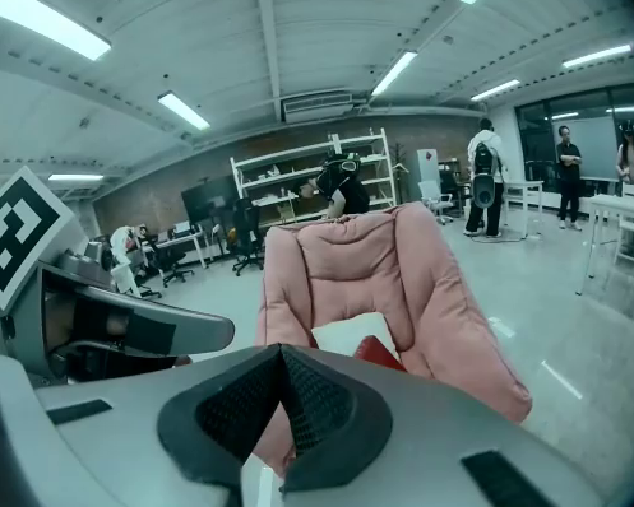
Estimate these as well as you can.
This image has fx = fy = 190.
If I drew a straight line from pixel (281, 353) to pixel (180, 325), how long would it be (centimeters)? That's roughly 5.6 centimeters.
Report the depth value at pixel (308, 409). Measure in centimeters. Looks like 7.8 centimeters.
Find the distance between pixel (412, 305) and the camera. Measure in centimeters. I'd say 61.1 centimeters.
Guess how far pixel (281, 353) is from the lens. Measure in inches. Depth: 3.9 inches.
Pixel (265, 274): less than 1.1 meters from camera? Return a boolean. True
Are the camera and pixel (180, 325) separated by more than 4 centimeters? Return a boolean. True
